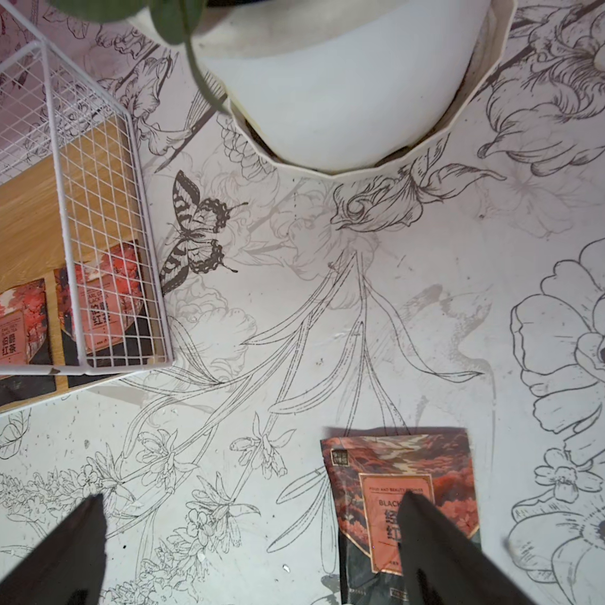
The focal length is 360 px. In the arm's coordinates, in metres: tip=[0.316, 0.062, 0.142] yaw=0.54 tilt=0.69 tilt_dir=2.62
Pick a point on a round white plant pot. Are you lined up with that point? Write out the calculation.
Round white plant pot: pixel (340, 76)
Where the gripper would land if lowered straight down: (334, 432)
Error right in the picture: about 0.021 m
Error up in the picture: about 0.134 m
Picture right, in the arm's axes = (cos(yaw), sin(yaw)) = (cos(0.54), sin(0.54)) = (0.858, 0.514)
Picture up, in the arm's axes = (-sin(yaw), cos(yaw)) = (-0.514, 0.858)
Move = error right * picture right + error up * picture up = 0.021 * (0.858, 0.514) + 0.134 * (-0.514, 0.858) = (-0.051, 0.126) m
Target = tip + move = (0.316, 0.062) + (-0.051, 0.126) = (0.265, 0.188) m
Distance to move = sqrt((-0.051)^2 + 0.126^2) = 0.136 m
Lined up (within 0.02 m)? 0.136 >= 0.02, so no
